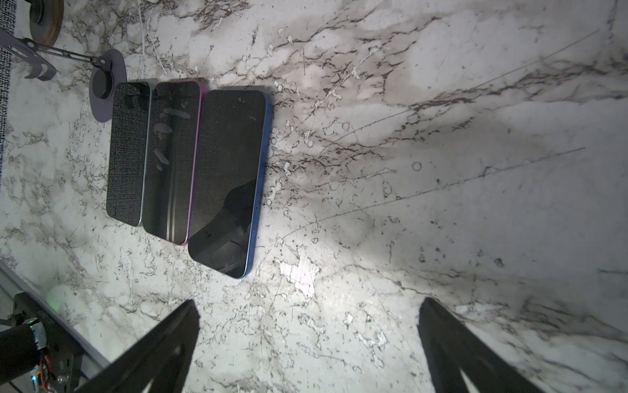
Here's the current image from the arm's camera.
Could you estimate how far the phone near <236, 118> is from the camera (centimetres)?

around 18.2 cm

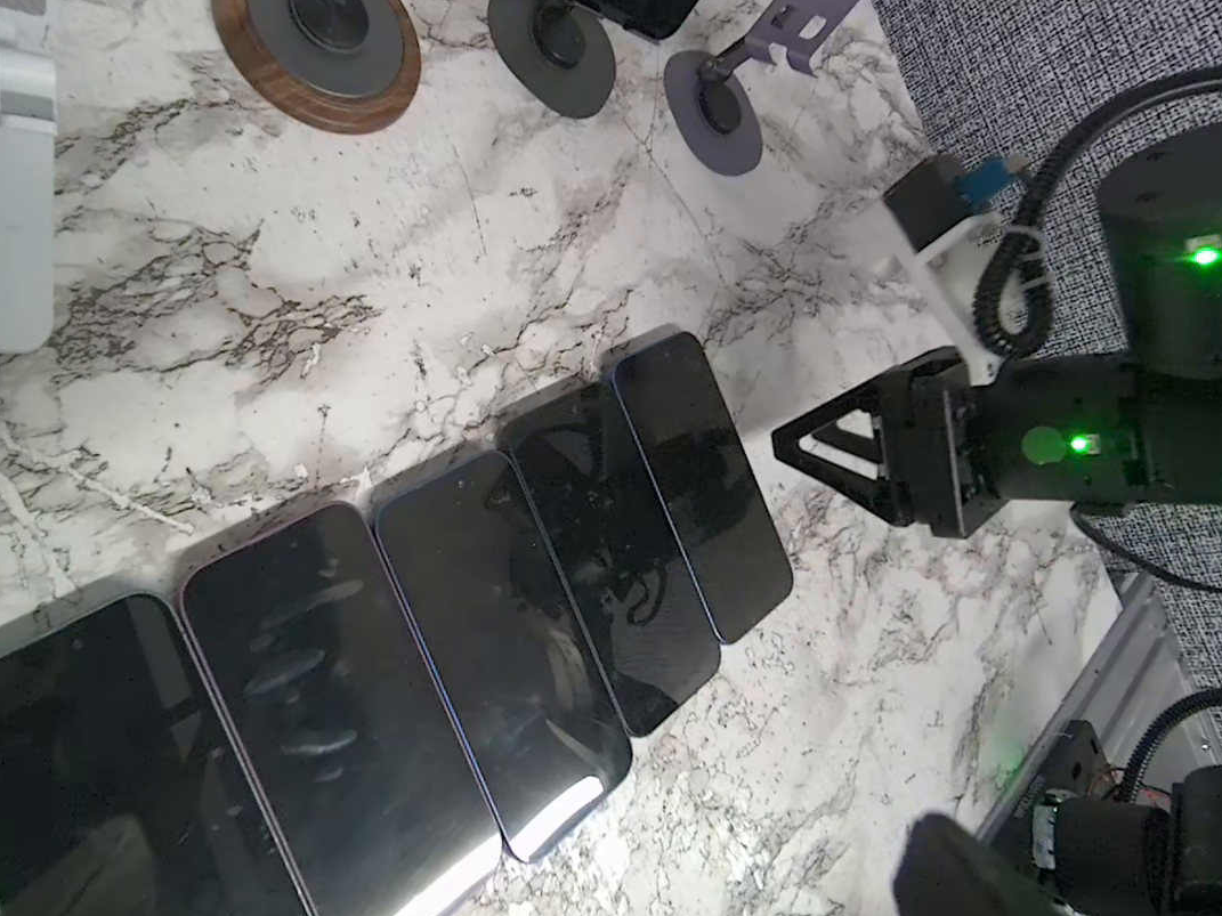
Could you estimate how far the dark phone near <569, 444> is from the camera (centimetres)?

around 35.9 cm

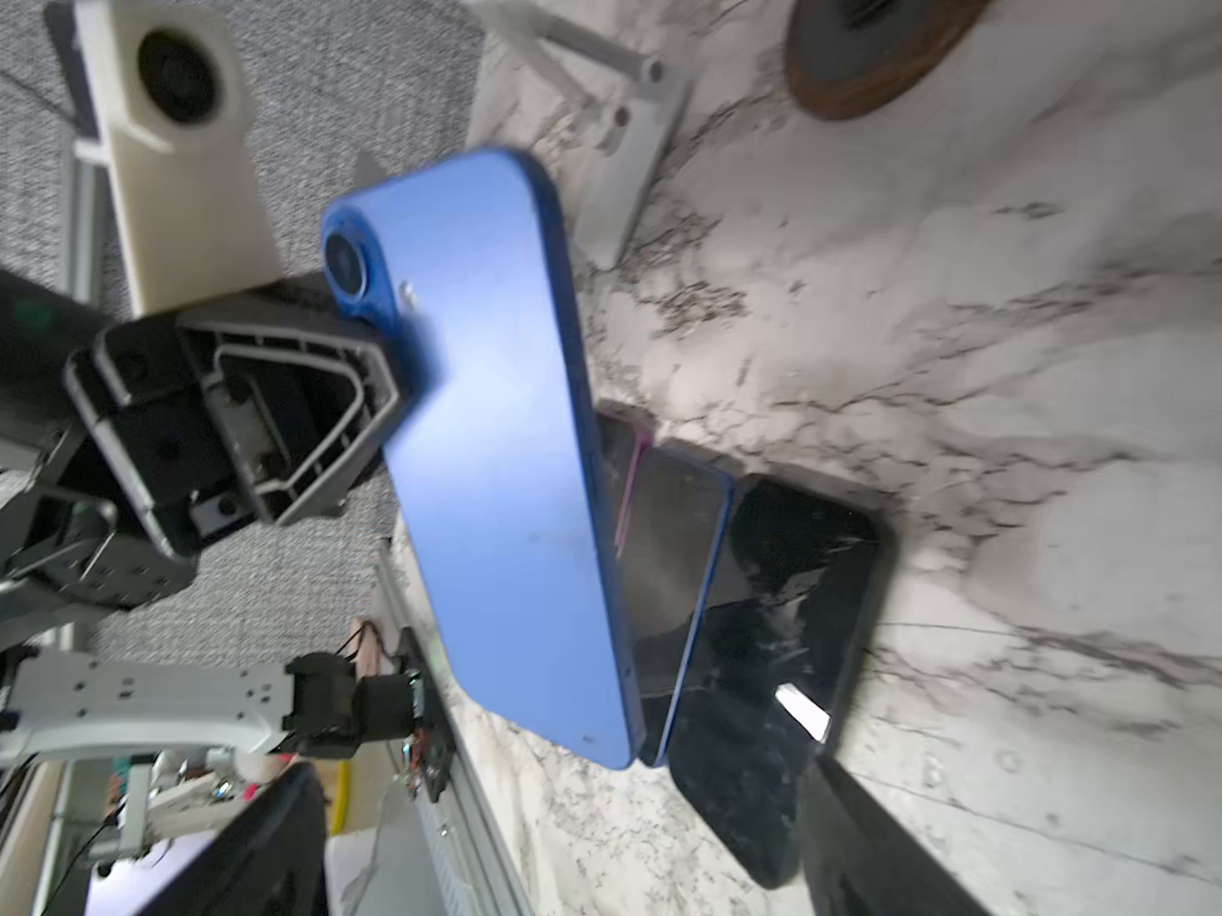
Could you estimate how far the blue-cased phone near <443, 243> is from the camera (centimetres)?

around 11.3 cm

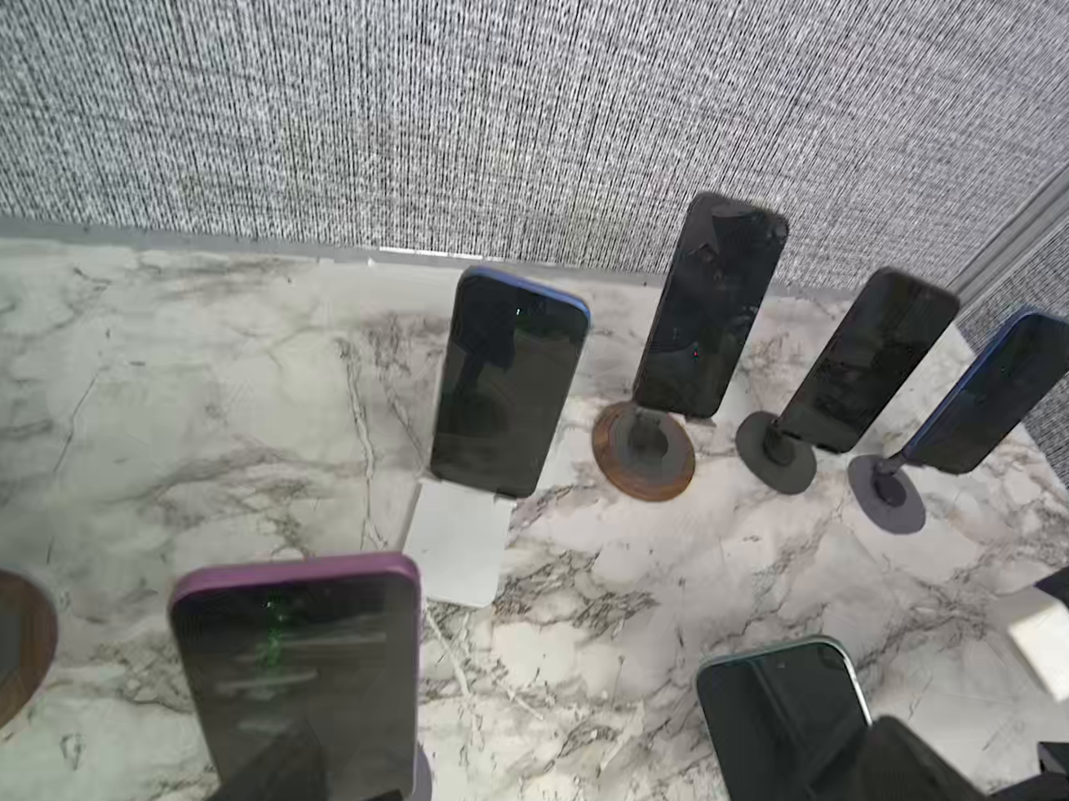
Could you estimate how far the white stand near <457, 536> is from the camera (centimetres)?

around 38.2 cm

